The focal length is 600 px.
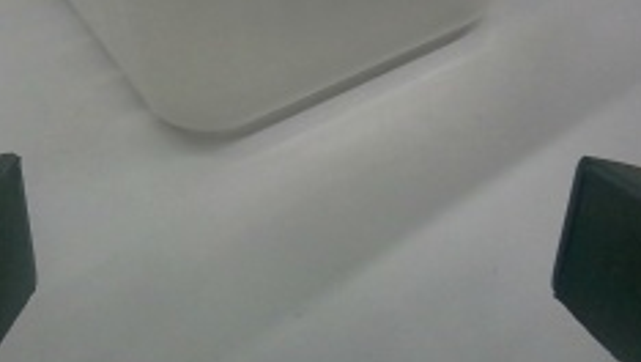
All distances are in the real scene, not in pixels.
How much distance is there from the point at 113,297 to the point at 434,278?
7.9 cm

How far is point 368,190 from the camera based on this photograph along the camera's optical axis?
17.0cm

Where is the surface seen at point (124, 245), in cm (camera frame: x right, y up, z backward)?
(-5.2, -1.7, -15.1)

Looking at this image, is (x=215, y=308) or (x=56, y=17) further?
(x=56, y=17)

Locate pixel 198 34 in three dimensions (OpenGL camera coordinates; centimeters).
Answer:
(-3.1, 3.6, -14.6)

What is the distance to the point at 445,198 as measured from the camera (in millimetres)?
169

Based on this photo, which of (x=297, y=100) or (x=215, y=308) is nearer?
(x=215, y=308)

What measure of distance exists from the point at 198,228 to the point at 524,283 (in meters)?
0.083

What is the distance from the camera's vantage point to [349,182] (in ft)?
0.563

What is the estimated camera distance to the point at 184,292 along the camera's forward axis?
0.143m

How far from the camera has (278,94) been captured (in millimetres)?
174

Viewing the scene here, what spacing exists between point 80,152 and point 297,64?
0.070 meters

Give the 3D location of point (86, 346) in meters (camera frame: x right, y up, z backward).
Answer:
(-0.054, -0.038, -0.131)

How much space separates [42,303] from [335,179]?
0.279ft

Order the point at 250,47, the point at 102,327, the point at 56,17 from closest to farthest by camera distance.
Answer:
the point at 102,327, the point at 250,47, the point at 56,17

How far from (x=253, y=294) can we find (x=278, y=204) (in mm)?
30

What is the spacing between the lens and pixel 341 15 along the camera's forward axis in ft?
0.549

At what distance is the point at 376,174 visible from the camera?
0.572 feet

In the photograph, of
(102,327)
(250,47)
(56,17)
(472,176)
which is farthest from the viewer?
(56,17)

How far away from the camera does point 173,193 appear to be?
0.540ft

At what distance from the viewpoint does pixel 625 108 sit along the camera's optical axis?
0.200 meters

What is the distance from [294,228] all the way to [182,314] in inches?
1.49

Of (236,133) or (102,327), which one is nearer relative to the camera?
(102,327)
